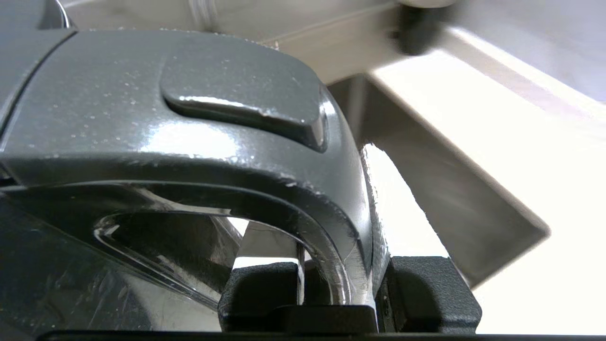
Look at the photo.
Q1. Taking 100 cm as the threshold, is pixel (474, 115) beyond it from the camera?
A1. no

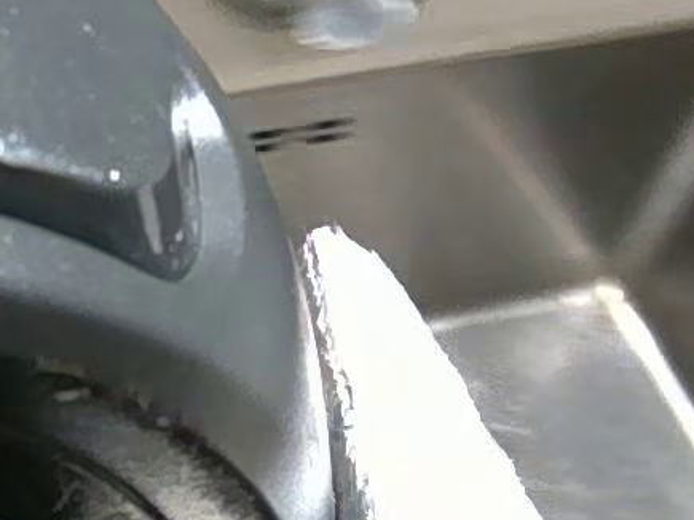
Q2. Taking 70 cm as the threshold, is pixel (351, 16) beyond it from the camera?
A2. no

